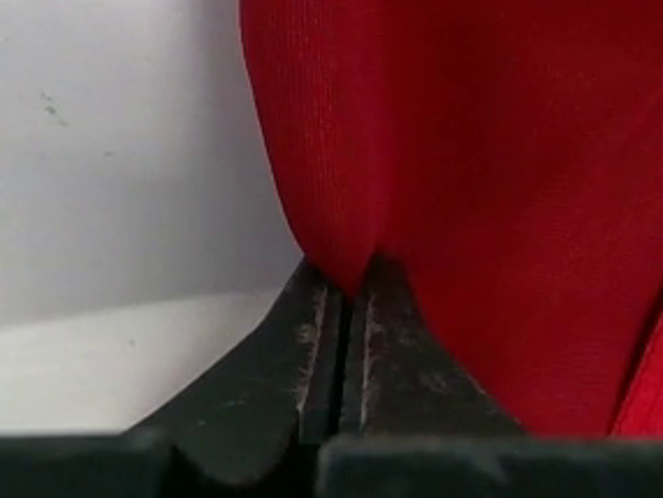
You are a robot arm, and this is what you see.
From the camera, how far is pixel column 5, row 327?
Answer: 14.5 centimetres
What's the depth to pixel column 511, row 123?
Answer: 14.4 centimetres
Pixel column 114, row 399 is how far from the camera?
Answer: 16.0 centimetres
